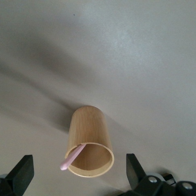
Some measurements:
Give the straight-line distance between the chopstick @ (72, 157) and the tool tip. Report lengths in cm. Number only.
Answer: 3.4
